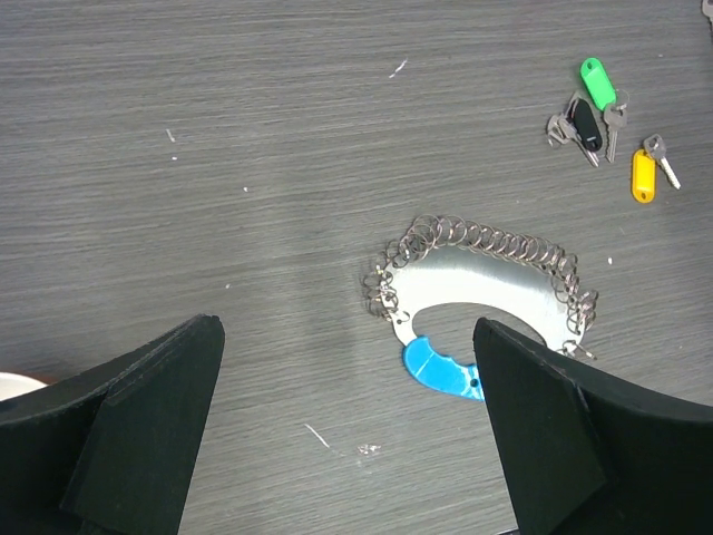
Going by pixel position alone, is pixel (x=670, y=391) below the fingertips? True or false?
true
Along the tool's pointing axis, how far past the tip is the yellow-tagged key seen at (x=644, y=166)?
0.228 m
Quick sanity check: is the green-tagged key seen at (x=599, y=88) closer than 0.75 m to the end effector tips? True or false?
true
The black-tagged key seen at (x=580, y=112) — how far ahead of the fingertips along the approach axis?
0.259 m
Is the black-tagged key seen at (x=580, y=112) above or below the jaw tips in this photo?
above
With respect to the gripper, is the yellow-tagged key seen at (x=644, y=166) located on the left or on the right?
right
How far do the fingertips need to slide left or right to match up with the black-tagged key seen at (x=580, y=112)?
right by 0.197 m
